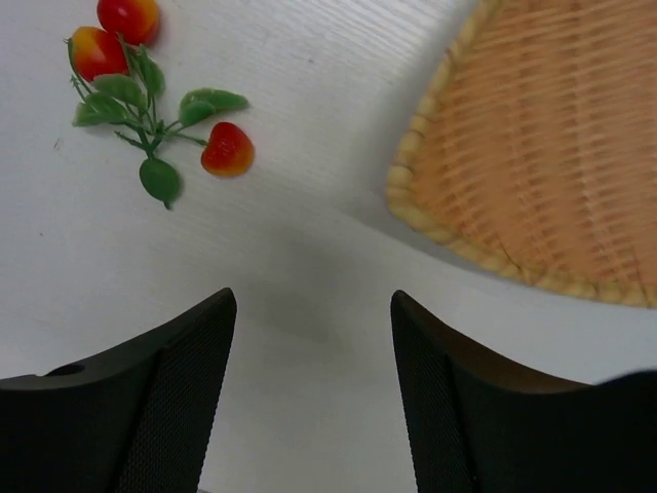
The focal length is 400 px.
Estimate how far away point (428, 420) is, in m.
0.09
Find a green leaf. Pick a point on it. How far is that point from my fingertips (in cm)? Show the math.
Where the fingertips would meet: at (311, 297), depth ≈ 14.9 cm
Green leaf: at (160, 180), depth ≈ 20.1 cm
Ahead = object depth − fingertip depth = 20.1 − 14.9 = 5.2 cm
Right of the fingertips ≈ -7.8 cm
Down from the fingertips ≈ -5.3 cm
Total distance = √(ahead² + right² + down²) = √(5.2² + (-7.8)² + (-5.3)²) = 10.8 cm
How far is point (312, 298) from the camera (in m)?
0.23
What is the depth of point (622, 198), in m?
0.20
